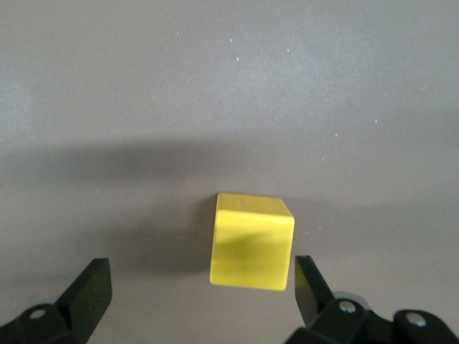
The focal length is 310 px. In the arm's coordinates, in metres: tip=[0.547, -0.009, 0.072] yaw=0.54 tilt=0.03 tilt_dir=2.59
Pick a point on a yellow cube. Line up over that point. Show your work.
Yellow cube: pixel (252, 238)
Going straight down, the gripper lands at: (210, 220)
Error right in the image ~ 0.029 m
Error up in the image ~ 0.004 m
Image right, in the arm's axes = (cos(yaw), sin(yaw)) = (cos(0.54), sin(0.54)) = (0.858, 0.514)
Image up, in the arm's axes = (-sin(yaw), cos(yaw)) = (-0.514, 0.858)
Move = error right * image right + error up * image up = 0.029 * (0.858, 0.514) + 0.004 * (-0.514, 0.858) = (0.023, 0.018) m
Goal = tip + move = (0.547, -0.009) + (0.023, 0.018) = (0.570, 0.009) m
Length of the move = sqrt(0.023**2 + 0.018**2) = 0.029 m
Lined up before the move (within 0.02 m)? 0.029 >= 0.02, so no
